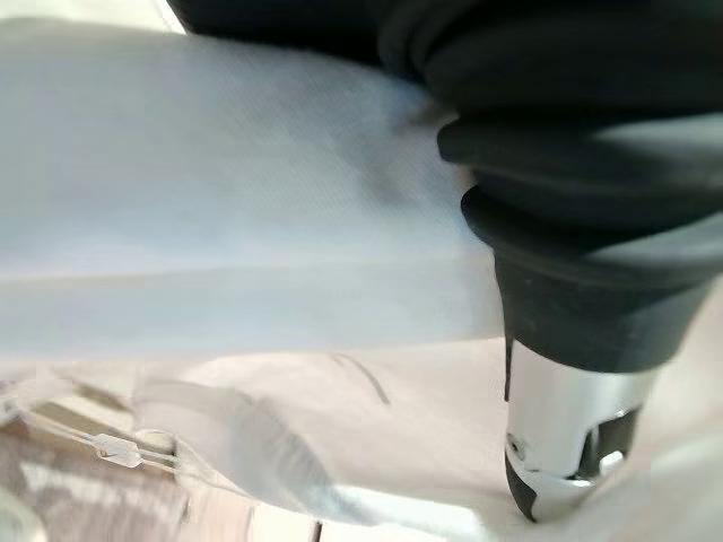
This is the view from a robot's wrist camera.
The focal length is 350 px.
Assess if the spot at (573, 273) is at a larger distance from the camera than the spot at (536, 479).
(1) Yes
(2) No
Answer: (2) No
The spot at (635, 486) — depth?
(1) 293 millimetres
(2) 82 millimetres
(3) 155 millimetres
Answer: (3) 155 millimetres
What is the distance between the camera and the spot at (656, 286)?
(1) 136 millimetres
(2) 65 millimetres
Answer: (2) 65 millimetres
